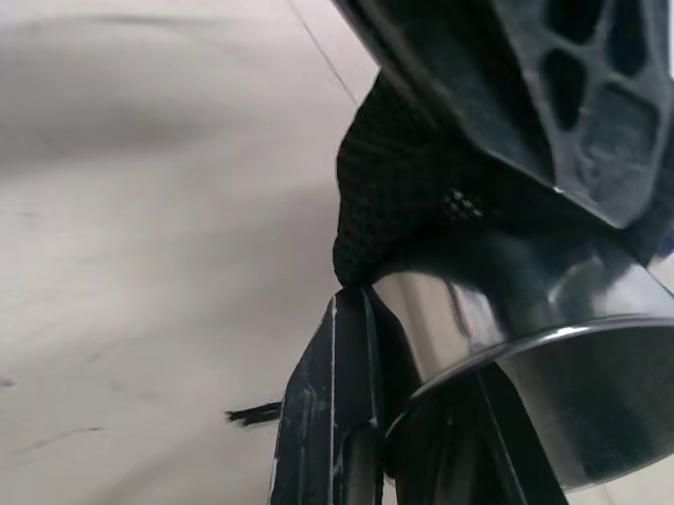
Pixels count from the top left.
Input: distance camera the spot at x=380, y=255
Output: Somewhere near 0.075 metres.
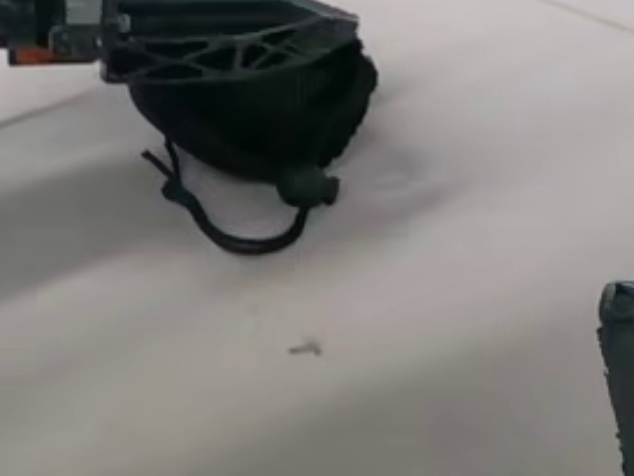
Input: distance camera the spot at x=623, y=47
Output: Somewhere near 0.381 metres.
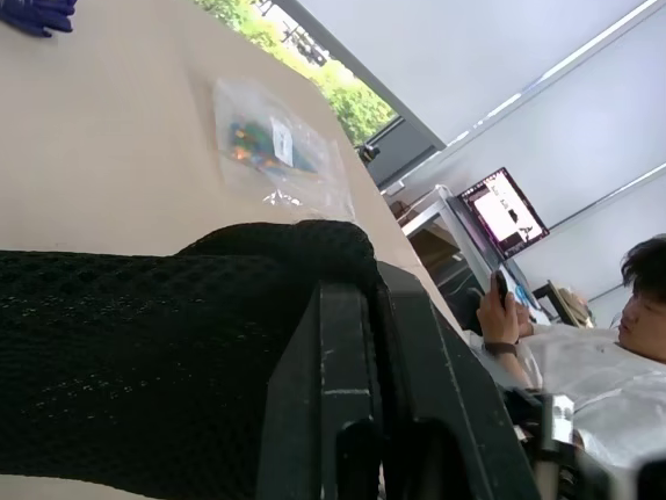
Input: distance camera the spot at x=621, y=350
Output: Somewhere near 0.931 metres.
